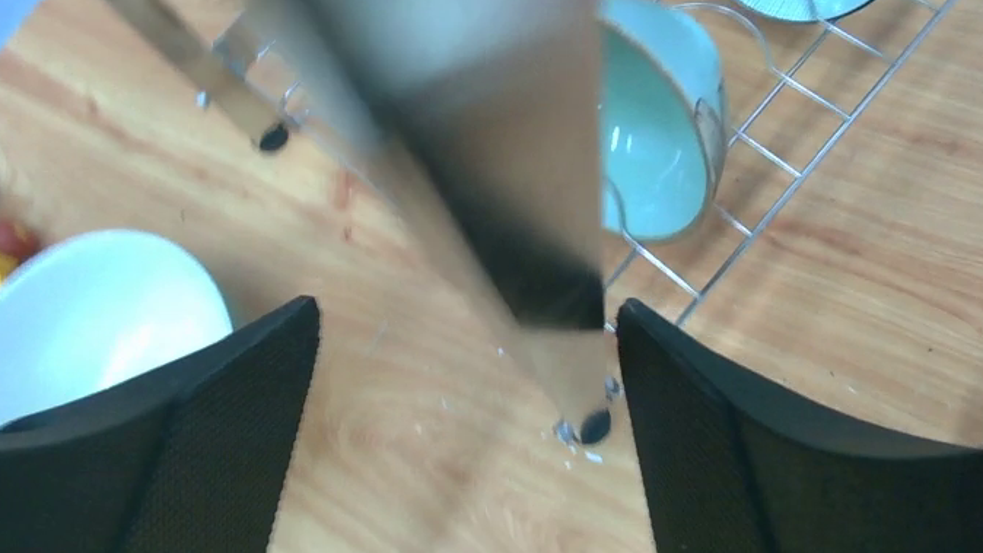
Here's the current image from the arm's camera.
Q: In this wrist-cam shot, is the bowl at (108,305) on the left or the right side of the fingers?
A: Left
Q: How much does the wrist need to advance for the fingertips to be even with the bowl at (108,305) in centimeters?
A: Approximately 10.7 cm
